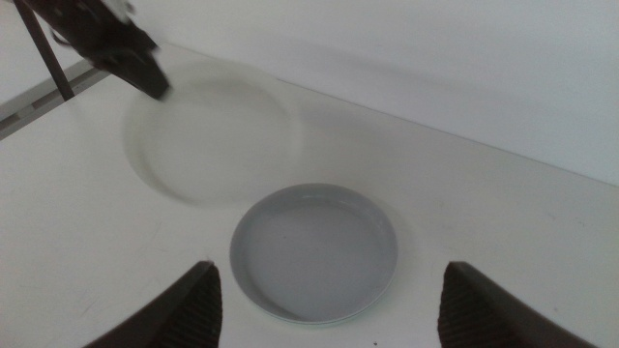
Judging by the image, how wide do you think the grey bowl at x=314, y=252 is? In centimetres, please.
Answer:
about 18.9 centimetres
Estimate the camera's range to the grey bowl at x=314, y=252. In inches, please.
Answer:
about 20.1 inches
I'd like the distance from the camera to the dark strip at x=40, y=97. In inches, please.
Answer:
about 31.9 inches
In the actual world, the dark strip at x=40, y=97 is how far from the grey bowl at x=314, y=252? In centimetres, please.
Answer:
about 63.0 centimetres
